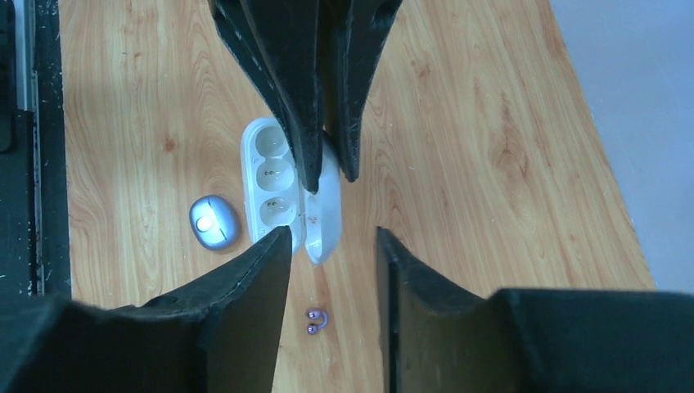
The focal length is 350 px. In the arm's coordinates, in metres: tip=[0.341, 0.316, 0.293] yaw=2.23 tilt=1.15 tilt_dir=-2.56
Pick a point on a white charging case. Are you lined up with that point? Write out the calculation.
White charging case: pixel (281, 204)
Spot straight below the gripper: (328, 238)
Error right in the image ≈ -0.021 m
Error up in the image ≈ 0.017 m
Image right, in the arm's axes = (cos(yaw), sin(yaw)) = (cos(2.23), sin(2.23)) = (-0.612, 0.790)
Image up, in the arm's axes = (-sin(yaw), cos(yaw)) = (-0.790, -0.612)
Move = error right × image right + error up × image up = -0.021 × (-0.612, 0.790) + 0.017 × (-0.790, -0.612) = (-0.001, -0.027) m
Goal = tip + move = (0.341, 0.316) + (-0.001, -0.027) = (0.340, 0.289) m
Distance to move = √((-0.001)² + (-0.027)²) = 0.027 m
Lined up (within 0.02 m)? 0.027 ≥ 0.02, so no
